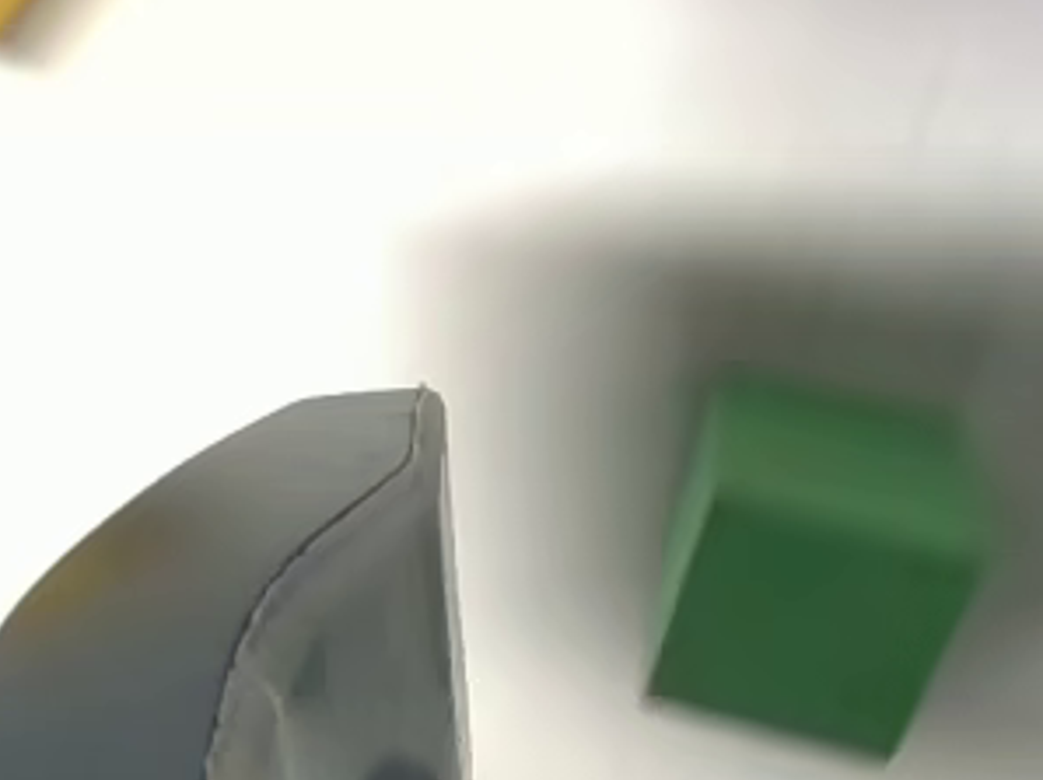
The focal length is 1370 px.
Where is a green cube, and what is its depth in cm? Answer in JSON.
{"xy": [831, 529], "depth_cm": 18.9}
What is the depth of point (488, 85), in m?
0.203
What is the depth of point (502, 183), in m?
0.211
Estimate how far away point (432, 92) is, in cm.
20.5
